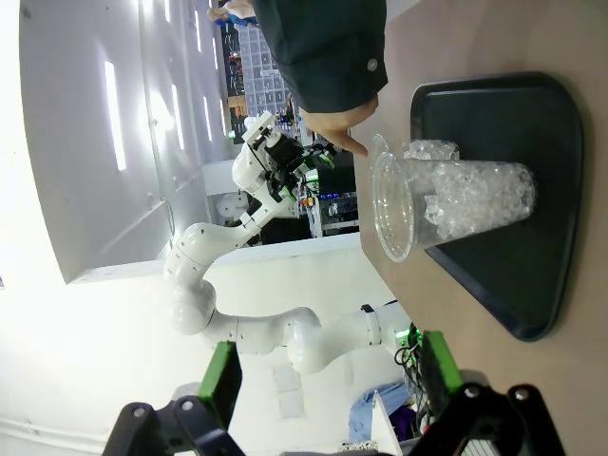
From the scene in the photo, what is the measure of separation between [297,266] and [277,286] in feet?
0.553

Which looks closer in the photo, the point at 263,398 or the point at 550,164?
the point at 550,164

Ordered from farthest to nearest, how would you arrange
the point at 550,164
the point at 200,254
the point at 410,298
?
the point at 200,254, the point at 410,298, the point at 550,164

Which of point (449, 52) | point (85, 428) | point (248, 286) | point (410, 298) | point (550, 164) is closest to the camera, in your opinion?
point (550, 164)

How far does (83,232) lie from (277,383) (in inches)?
76.42

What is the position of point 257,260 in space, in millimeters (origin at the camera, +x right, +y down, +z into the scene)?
(-264, 123, 1905)

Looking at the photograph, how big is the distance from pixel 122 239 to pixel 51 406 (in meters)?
1.782

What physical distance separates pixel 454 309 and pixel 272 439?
8.500 ft

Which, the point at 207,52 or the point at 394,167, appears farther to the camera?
the point at 207,52

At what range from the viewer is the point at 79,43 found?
2111mm

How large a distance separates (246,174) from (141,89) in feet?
11.745

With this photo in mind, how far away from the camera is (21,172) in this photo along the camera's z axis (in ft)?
5.546

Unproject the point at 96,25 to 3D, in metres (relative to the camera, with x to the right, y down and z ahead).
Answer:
(-1.952, -2.004, 2.309)

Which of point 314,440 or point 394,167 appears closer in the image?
point 394,167

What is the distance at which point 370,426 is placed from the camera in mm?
2228

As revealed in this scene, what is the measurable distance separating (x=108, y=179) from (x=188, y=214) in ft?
7.412

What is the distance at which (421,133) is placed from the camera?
0.505m

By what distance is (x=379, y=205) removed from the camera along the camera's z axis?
1.030 feet

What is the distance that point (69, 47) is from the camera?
1.982m

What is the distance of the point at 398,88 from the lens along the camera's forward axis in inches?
21.90

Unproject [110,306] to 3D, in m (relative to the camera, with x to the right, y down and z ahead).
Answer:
(-1.284, 0.446, 1.972)

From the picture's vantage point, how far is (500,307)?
1.152ft

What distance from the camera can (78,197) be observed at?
2313 mm
